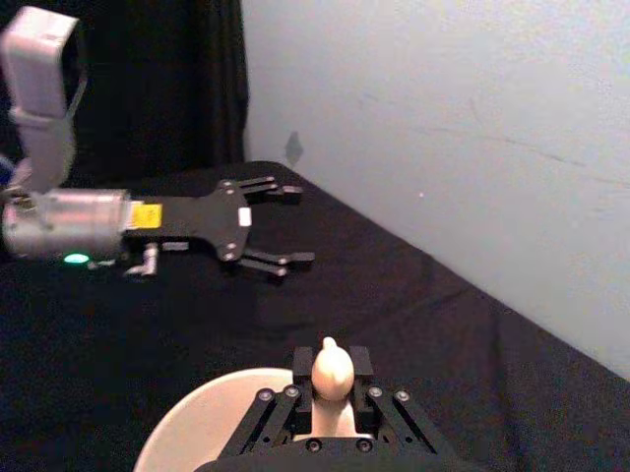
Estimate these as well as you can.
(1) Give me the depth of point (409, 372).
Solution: I'd say 35.6 cm.
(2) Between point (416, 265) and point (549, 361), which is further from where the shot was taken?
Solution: Looks like point (416, 265).
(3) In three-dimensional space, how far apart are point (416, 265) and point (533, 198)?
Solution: Around 16.1 cm.
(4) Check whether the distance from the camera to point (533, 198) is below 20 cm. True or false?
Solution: false
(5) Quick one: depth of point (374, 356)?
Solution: Maybe 37.1 cm.
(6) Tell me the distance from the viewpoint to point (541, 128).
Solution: The depth is 37.5 cm.
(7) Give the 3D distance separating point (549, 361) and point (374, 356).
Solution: About 17.1 cm apart.
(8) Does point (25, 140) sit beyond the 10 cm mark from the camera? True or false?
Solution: true
